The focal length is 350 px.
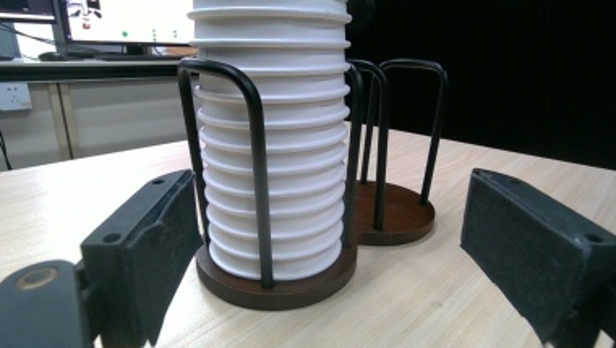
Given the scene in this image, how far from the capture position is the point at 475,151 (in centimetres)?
51.5

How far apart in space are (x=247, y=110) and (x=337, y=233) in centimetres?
9.5

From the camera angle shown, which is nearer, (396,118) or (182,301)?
(182,301)

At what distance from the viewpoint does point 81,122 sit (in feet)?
4.28

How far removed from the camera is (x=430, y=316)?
7.65 inches

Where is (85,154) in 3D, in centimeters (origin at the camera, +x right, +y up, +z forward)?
(-87.3, 7.6, 133.8)

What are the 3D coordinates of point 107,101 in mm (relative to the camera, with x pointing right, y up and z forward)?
(-791, 288, 1350)

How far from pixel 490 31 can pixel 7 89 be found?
4.817 feet

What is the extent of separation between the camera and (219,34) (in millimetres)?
161

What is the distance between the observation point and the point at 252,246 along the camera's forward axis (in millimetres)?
192

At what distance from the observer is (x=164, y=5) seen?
162.1cm

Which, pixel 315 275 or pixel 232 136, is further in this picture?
pixel 315 275

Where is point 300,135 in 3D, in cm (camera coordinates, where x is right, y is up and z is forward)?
(-0.4, 1.9, 17.5)

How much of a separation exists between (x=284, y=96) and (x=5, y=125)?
140.1cm

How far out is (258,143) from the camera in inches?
6.17

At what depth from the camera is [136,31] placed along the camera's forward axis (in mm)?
1580

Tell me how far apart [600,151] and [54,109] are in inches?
63.45

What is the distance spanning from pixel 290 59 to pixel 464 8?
1.03 m

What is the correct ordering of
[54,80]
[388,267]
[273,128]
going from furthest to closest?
[54,80], [388,267], [273,128]

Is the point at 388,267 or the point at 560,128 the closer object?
the point at 388,267

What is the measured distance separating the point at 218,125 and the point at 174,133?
1510 millimetres

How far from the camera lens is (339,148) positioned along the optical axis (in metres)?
0.20

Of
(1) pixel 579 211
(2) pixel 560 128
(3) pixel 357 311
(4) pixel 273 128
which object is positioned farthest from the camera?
(2) pixel 560 128
